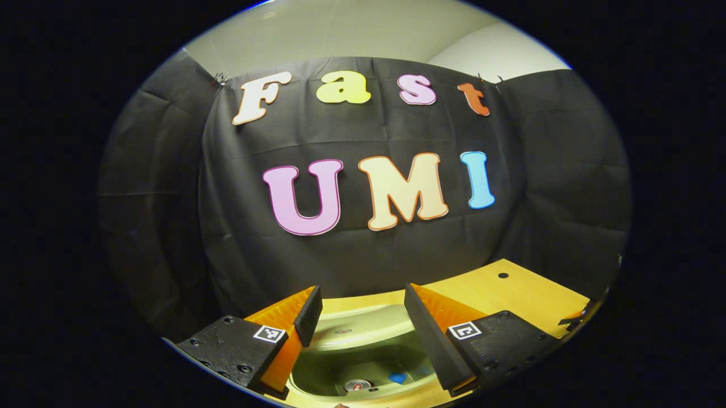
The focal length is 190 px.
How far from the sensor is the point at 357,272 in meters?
0.667

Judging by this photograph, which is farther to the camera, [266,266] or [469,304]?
[266,266]

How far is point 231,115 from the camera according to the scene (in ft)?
1.775

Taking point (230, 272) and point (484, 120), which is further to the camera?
point (484, 120)

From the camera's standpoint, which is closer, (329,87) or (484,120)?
(329,87)

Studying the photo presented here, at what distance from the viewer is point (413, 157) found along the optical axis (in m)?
0.662

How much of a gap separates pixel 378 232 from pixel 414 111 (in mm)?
600

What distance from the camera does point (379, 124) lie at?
2.095 ft

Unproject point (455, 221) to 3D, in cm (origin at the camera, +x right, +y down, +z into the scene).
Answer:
(39.3, 7.4, 69.0)

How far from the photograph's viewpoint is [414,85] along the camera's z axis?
64.7 cm

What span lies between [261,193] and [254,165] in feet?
0.418

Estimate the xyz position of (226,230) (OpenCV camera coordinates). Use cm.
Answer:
(-57.2, 11.9, 58.7)

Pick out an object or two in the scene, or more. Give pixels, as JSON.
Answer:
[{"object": "pop can", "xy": [358, 385]}, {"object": "lid", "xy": [363, 326]}]

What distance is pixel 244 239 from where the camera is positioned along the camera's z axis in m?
0.602

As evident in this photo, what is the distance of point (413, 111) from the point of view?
0.652 metres

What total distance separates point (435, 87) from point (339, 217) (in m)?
0.842

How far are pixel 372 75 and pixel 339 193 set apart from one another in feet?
2.127

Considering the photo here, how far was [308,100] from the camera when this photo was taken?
588 millimetres
